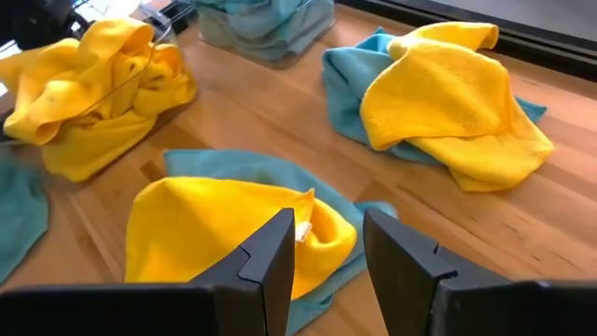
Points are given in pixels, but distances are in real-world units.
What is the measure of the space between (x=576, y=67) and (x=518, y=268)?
0.245 m

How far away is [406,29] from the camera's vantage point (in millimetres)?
435

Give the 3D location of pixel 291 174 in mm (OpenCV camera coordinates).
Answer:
(-14, 6, 316)

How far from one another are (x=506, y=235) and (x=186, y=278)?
0.920 ft

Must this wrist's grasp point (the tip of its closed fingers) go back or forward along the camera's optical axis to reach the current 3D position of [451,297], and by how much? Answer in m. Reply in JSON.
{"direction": "back", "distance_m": 0.055}

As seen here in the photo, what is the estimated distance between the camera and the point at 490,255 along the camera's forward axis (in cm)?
25.7

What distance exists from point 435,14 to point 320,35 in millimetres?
165

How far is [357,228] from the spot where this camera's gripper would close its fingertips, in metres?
0.154

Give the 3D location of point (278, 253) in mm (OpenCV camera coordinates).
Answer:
(-6, 20, 71)

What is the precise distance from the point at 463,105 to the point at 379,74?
90mm

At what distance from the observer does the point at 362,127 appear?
338mm

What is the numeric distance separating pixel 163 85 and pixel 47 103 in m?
0.125

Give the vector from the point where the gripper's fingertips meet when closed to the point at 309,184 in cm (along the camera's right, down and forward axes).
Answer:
(-0.6, -0.2, 20.4)

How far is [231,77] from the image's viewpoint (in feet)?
1.508

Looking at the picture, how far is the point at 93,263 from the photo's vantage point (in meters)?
0.332

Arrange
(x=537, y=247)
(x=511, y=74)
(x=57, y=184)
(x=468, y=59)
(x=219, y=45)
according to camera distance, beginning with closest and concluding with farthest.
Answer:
(x=537, y=247)
(x=468, y=59)
(x=511, y=74)
(x=57, y=184)
(x=219, y=45)

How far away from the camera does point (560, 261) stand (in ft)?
0.799

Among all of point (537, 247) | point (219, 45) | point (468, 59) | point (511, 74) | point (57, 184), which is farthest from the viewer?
point (219, 45)

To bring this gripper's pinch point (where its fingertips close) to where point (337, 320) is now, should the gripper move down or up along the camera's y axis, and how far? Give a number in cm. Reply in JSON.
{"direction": "down", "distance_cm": 11.0}

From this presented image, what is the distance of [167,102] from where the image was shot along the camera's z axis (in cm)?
40.9

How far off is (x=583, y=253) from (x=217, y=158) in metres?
0.351

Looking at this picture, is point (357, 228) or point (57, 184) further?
point (57, 184)

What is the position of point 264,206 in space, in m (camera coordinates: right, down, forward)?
(-0.036, 0.034, 0.269)

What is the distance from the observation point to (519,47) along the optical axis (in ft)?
1.170

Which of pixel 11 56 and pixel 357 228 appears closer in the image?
pixel 357 228

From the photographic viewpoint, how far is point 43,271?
13.40 inches

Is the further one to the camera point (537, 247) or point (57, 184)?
point (57, 184)
